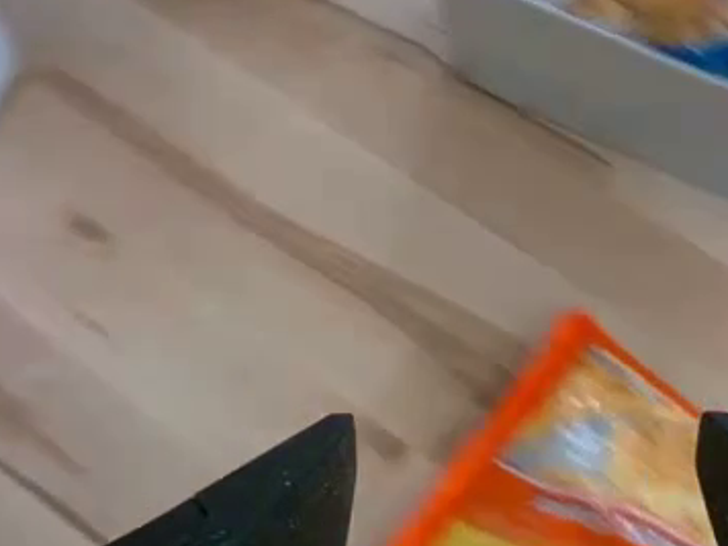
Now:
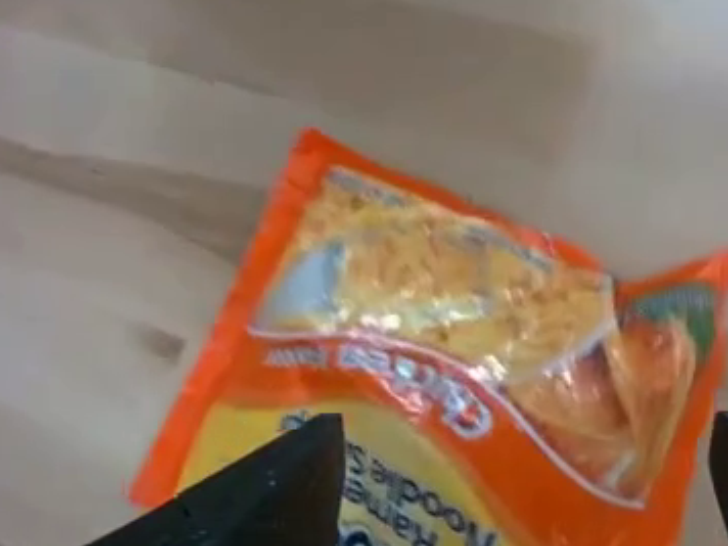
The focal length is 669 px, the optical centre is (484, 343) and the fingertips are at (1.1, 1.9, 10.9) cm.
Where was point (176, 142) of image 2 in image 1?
[432, 260]
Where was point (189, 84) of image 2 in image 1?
[451, 216]
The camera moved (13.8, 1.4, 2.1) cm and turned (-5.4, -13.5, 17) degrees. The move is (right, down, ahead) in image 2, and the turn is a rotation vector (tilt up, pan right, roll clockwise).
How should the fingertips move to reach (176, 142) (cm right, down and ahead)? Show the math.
Match in image 1: (432, 260)
Lens distortion: small
With the camera's turn undone = (432, 260) rotated by (5.4, 13.5, -17) degrees = (557, 191)
Disparity in x = 557 − 176 = 381 px
Pixels from centre = 557 − 484 = 73 px
Depth = (focal length × move right − pixels from centre × move ahead) / disparity = (669 × 13.8 − 73 × 2.1) / 381 = (9232.2 − 153.3) / 381 = 9078.9 / 381 = 23.8 cm
Right of the camera = (x − centre x) × depth / focal length = (176 − 484) × 23.8 / 669 = -11.0 cm
Down from the camera = (y − centre y) × depth / focal length = (142 − 343) × 23.8 / 669 = -7.2 cm
Offset = (right, down, depth) − fingertips = (-11.0, -7.2, 23.8) − (1.1, 1.9, 10.9) = (-12.1, -9.1, 12.9) cm
Between the fingers? no
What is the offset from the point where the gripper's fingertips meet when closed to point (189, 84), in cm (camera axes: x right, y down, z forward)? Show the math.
Match in image 1: (451, 216)
Lens distortion: small
With the camera's turn undone = (451, 216) rotated by (5.4, 13.5, -17) degrees = (562, 140)
Disparity in x = 562 − 189 = 373 px
Pixels from centre = 562 − 484 = 78 px
Depth = (focal length × move right − pixels from centre × move ahead) / disparity = (669 × 13.8 − 78 × 2.1) / 373 = (9232.2 − 163.8) / 373 = 9068.4 / 373 = 24.3 cm
Right of the camera = (x − centre x) × depth / focal length = (189 − 484) × 24.3 / 669 = -10.7 cm
Down from the camera = (y − centre y) × depth / focal length = (84 − 343) × 24.3 / 669 = -9.4 cm
Offset = (right, down, depth) − fingertips = (-10.7, -9.4, 24.3) − (1.1, 1.9, 10.9) = (-11.8, -11.3, 13.4) cm
Between the fingers? no
